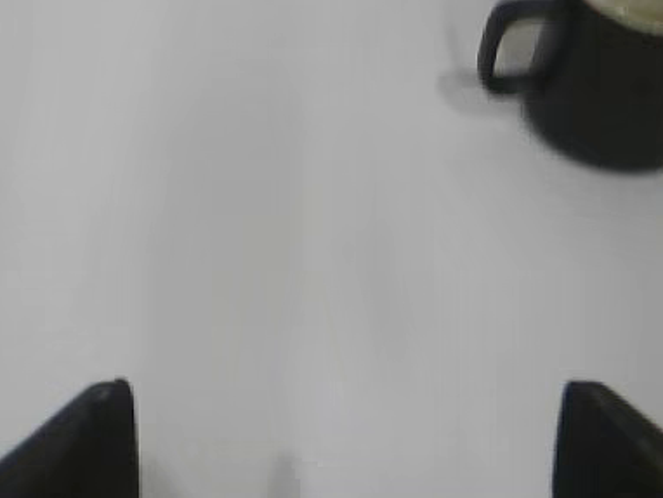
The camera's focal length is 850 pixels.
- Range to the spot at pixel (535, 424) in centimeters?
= 32.3
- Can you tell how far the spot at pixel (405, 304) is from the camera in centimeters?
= 35.6
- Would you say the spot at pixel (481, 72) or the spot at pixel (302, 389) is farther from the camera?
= spot at pixel (481, 72)
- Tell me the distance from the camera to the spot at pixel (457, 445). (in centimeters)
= 31.8
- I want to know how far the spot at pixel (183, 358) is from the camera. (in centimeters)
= 34.0
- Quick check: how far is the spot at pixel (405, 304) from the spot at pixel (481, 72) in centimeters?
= 12.0
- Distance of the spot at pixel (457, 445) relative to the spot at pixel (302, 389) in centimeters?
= 6.2
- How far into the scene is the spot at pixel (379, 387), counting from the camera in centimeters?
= 33.2
